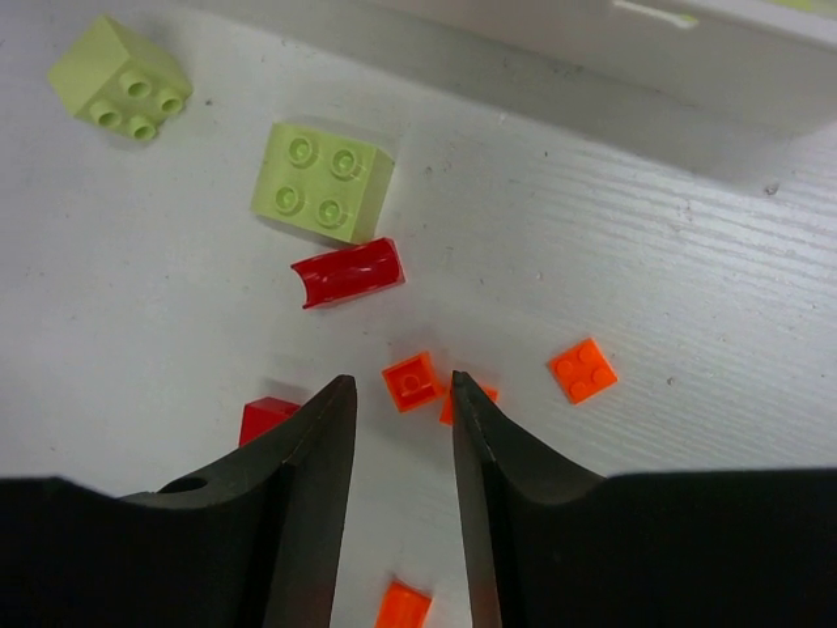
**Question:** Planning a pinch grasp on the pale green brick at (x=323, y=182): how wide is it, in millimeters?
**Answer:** 42

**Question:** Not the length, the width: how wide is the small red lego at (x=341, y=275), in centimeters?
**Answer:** 1.6

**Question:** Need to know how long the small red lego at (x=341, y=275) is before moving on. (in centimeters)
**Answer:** 3.3

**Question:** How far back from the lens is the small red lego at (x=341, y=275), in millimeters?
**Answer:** 174

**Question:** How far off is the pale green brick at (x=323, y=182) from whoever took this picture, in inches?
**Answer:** 6.6

